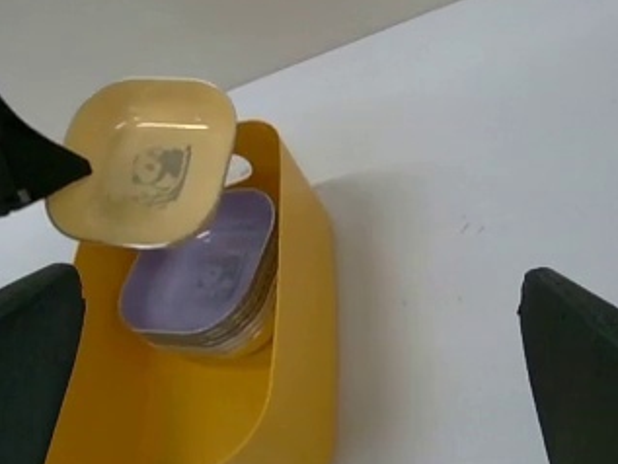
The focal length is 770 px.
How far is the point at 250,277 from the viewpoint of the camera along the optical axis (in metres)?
0.650

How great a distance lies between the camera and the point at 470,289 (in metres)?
0.597

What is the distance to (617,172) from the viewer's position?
589 millimetres

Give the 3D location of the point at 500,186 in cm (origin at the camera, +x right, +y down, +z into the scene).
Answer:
(16.0, -3.9, 63.7)

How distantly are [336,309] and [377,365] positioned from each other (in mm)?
61

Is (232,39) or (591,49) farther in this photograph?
(232,39)

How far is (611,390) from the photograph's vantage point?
0.102m

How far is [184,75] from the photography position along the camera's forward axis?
0.895 metres

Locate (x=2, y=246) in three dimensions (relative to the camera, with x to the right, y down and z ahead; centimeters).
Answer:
(-38.0, 1.7, 96.0)

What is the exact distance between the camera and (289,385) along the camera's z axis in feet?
1.675

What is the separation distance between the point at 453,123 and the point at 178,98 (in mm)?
253

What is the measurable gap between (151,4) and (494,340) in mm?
510

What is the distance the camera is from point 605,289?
54.2 cm

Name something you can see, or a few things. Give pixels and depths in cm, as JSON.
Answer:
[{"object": "bin", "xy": [195, 445], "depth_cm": 63.5}]

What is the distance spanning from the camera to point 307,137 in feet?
2.593

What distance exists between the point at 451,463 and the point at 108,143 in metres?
0.365

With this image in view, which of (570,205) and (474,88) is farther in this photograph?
(474,88)

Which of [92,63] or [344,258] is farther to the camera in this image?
[92,63]
